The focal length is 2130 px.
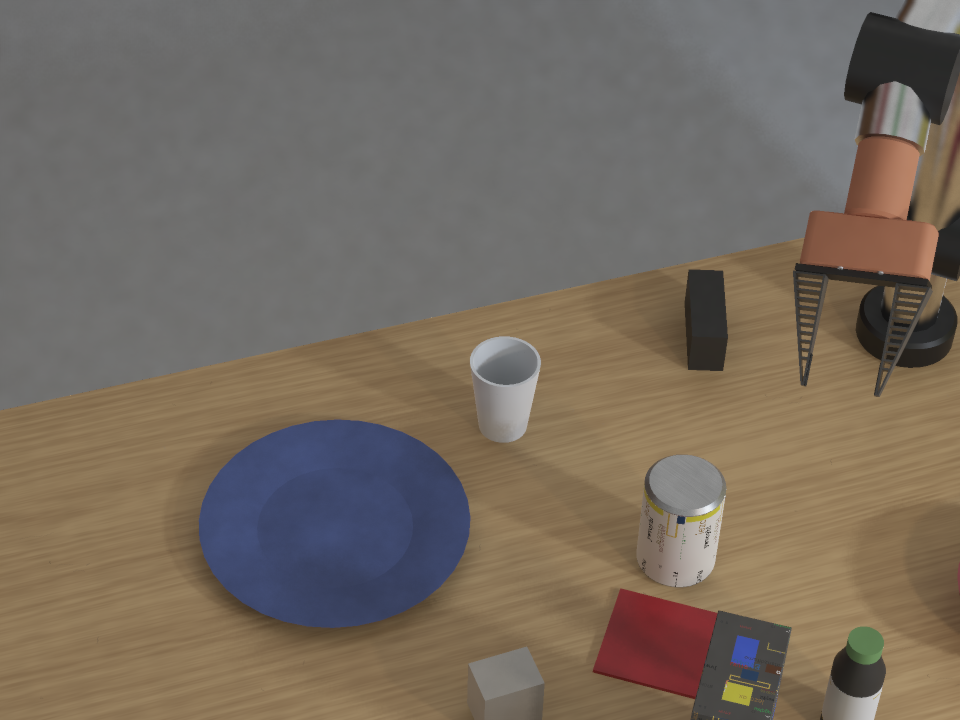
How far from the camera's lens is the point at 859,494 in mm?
2058

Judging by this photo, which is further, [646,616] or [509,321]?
[509,321]

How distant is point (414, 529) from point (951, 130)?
62.7 cm

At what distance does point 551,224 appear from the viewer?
339.5 cm

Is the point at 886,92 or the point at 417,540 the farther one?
the point at 417,540

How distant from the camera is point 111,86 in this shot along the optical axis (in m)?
3.618

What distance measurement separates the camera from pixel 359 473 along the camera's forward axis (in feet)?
6.755

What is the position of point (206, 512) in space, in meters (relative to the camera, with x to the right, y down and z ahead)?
(-0.258, 0.144, 2.007)

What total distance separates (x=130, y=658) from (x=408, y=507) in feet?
0.993

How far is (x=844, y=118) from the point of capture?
3.598 meters

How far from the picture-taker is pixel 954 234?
2065 millimetres

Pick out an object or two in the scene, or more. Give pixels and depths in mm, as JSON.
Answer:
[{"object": "cup", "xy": [504, 386], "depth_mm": 2025}, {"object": "plate", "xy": [334, 523], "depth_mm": 2014}]

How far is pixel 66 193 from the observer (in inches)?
134.80

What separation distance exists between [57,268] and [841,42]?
143.0cm

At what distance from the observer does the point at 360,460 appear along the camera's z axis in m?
2.066

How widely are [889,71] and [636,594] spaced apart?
0.534 meters

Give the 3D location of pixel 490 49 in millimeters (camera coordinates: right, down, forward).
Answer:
(18, -542, 3712)
